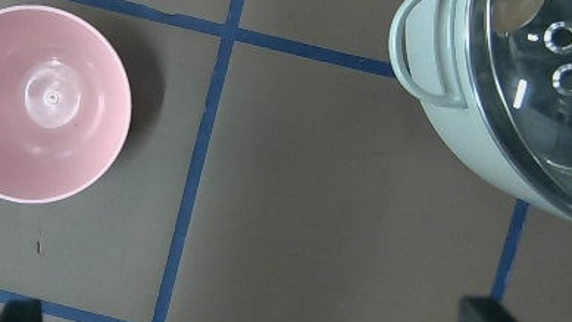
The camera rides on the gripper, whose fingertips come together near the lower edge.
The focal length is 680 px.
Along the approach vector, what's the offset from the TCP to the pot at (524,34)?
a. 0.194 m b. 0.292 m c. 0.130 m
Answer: b
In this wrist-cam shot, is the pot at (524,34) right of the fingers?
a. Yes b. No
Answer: a
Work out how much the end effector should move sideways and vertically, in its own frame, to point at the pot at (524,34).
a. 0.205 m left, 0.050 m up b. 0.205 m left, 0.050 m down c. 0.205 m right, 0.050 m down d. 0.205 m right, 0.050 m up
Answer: d
